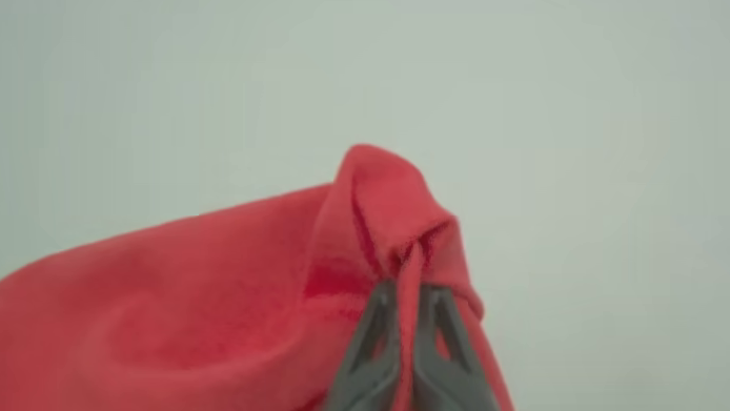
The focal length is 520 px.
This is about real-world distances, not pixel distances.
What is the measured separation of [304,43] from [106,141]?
0.189m

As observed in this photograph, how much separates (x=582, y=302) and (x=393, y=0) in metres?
0.283

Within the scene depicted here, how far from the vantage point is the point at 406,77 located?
413 mm

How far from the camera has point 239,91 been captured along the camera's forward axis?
0.438 meters

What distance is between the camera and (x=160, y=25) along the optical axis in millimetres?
457

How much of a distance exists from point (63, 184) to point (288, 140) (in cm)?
21.2

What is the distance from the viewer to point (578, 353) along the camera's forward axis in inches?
15.36

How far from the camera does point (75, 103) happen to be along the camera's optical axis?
0.466 m

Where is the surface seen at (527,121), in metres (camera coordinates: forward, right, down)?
(0.390, 0.122, -0.063)

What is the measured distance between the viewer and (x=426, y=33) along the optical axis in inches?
16.48

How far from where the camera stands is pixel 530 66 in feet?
1.285

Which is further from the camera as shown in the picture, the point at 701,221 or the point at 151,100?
the point at 151,100

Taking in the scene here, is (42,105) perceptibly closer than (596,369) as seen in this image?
No

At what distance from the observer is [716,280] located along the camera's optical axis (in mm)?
366

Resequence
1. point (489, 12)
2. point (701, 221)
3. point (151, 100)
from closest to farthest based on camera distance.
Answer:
point (701, 221), point (489, 12), point (151, 100)

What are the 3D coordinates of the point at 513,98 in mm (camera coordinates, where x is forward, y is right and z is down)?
(391, 112, -80)

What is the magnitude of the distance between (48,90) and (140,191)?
11.9 centimetres
